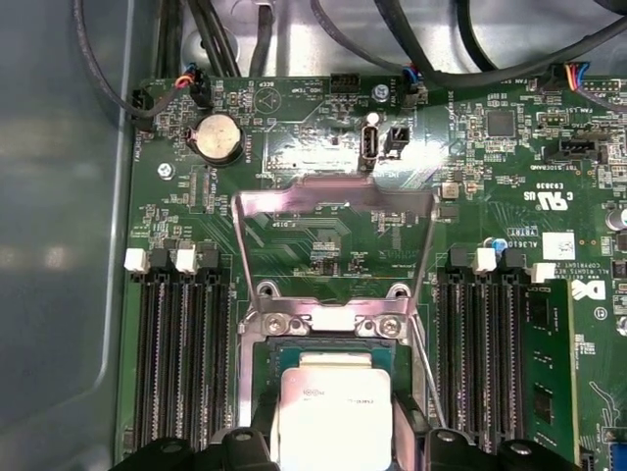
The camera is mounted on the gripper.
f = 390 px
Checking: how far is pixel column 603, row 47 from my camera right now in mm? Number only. 176
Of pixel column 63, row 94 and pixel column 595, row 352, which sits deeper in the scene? pixel column 595, row 352
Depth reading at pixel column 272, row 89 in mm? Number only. 174
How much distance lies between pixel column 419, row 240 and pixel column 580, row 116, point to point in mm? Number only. 89
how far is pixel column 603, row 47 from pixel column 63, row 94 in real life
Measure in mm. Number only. 227
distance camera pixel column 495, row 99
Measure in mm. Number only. 169
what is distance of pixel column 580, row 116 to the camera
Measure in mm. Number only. 166
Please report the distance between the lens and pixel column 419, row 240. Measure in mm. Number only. 164
